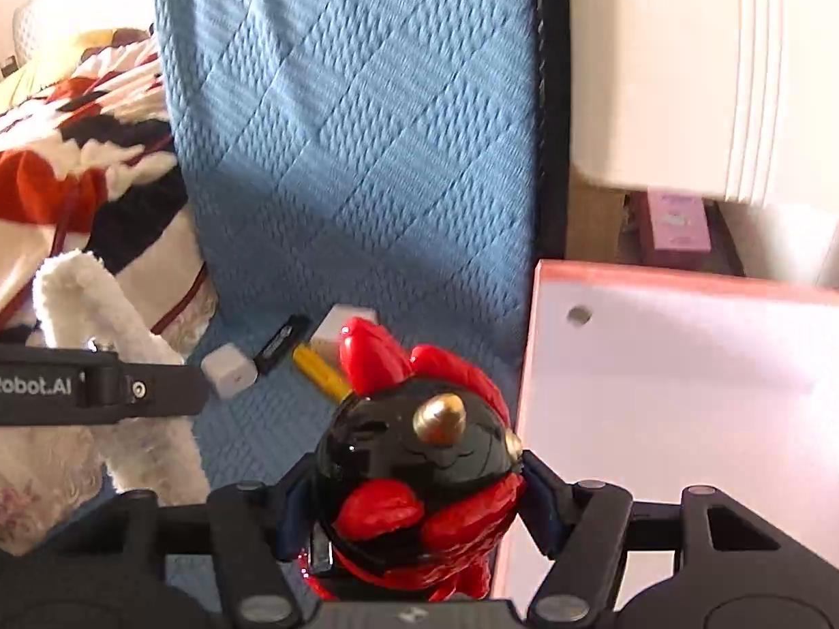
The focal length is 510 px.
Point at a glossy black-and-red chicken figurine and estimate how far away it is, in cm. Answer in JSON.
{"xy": [420, 481], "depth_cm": 9.4}
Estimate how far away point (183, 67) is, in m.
0.395
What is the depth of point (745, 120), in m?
0.295
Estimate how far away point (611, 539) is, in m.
0.072
